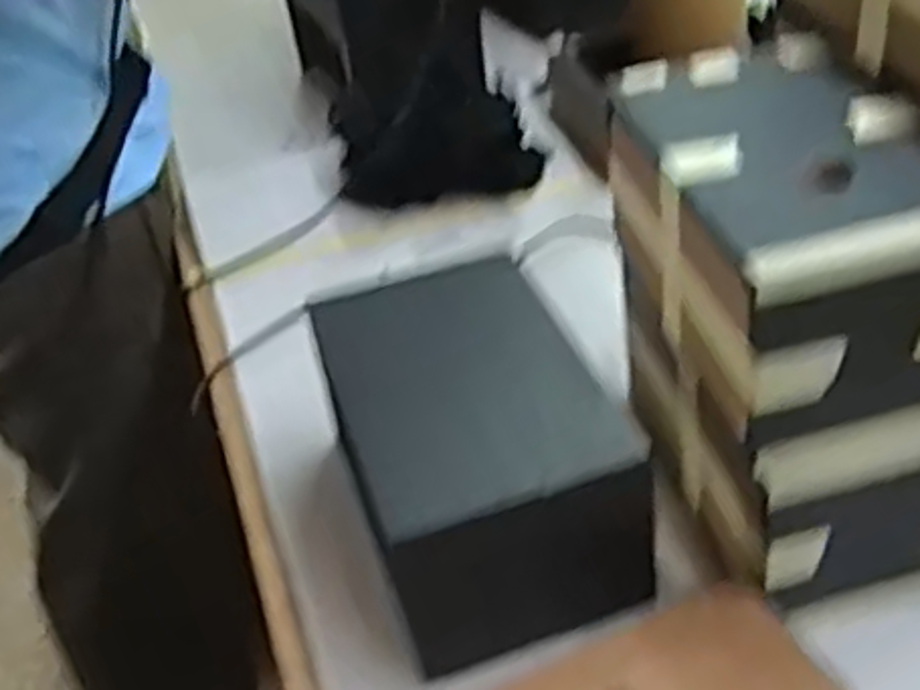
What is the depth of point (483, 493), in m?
0.593
